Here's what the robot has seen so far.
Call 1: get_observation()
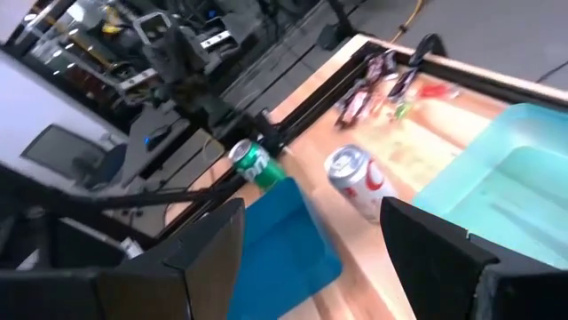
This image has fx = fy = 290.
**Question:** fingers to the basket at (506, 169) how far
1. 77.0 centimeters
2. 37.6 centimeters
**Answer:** 2. 37.6 centimeters

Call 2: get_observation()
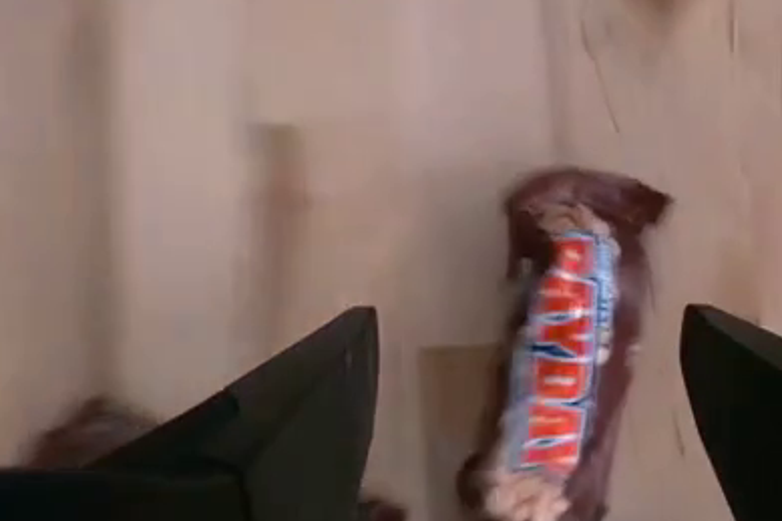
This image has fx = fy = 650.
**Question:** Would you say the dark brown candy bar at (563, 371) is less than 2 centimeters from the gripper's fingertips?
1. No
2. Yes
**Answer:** 1. No

